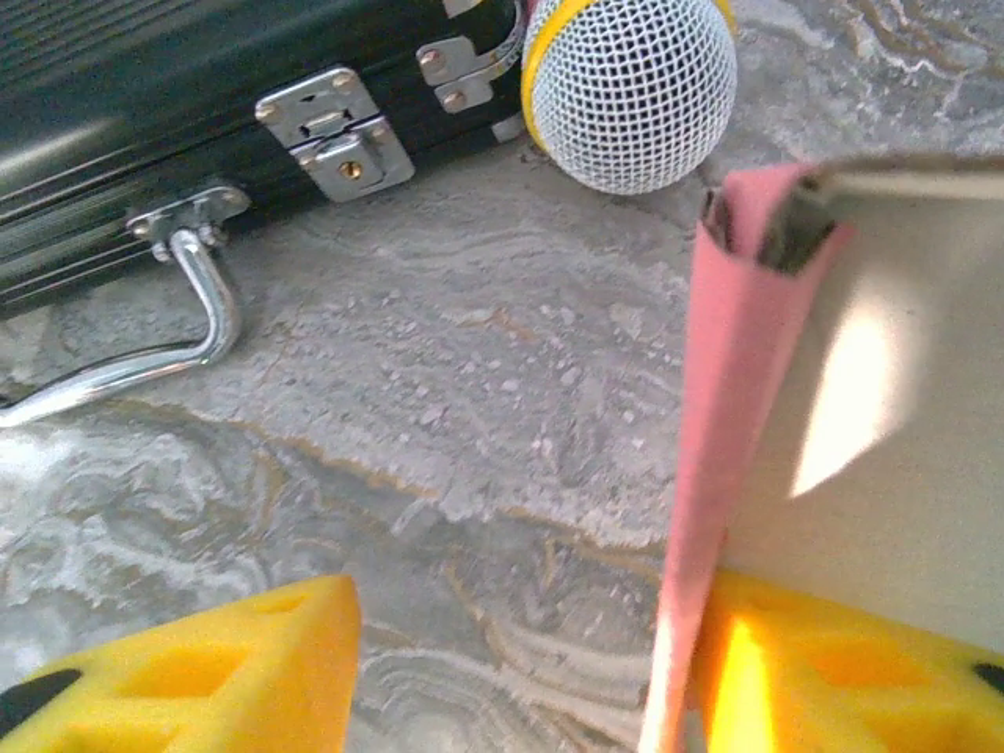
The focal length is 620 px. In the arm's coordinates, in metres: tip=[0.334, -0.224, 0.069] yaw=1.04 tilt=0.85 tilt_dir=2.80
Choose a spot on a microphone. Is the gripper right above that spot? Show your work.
Microphone: at (631, 71)
Spot straight below the gripper: (567, 614)
Offset right in the image ≈ 0.026 m
Offset up in the image ≈ 0.107 m
Image right, in the arm's axes = (cos(yaw), sin(yaw)) = (cos(1.04), sin(1.04)) = (0.506, 0.862)
Image up, in the arm's axes = (-sin(yaw), cos(yaw)) = (-0.862, 0.506)
Move = offset right × image right + offset up × image up = 0.026 × (0.506, 0.862) + 0.107 × (-0.862, 0.506) = (-0.079, 0.077) m
Target = tip + move = (0.334, -0.224) + (-0.079, 0.077) = (0.255, -0.147) m
Length of the move = √((-0.079)² + 0.077²) = 0.110 m
Lined up (within 0.02 m)? 0.110 ≥ 0.02, so no
